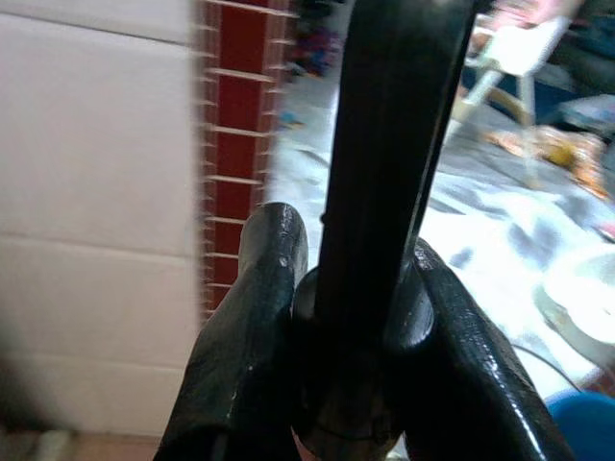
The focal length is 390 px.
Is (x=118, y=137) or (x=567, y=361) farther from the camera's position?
(x=567, y=361)

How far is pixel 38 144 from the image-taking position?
370mm

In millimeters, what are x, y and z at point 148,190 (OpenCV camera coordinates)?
(-164, -40, 397)

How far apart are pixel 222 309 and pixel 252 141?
0.304 m

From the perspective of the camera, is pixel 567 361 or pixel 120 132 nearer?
pixel 120 132

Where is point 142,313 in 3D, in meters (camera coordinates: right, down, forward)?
(-0.225, 0.112, 0.525)

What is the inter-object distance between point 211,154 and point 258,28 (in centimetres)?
11.8

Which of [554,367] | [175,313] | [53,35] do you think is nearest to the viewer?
[53,35]

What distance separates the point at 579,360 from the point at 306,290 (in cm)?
128.6

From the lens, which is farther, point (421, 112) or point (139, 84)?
point (139, 84)

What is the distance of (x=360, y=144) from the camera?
2.55 inches

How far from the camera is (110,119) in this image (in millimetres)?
350

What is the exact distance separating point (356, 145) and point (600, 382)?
1191mm

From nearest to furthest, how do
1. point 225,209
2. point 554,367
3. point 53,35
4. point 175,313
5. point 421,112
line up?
point 421,112 < point 53,35 < point 225,209 < point 175,313 < point 554,367

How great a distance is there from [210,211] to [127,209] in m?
0.092

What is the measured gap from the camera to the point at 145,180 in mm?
389

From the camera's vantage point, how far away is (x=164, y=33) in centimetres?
30.2

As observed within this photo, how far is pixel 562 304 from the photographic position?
3.685 ft

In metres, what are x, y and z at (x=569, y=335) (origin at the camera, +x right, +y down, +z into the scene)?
(0.728, 0.296, 1.093)

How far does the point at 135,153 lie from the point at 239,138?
0.103 metres

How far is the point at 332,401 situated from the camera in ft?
0.220

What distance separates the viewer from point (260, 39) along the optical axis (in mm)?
301

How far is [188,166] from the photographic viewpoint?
1.231ft
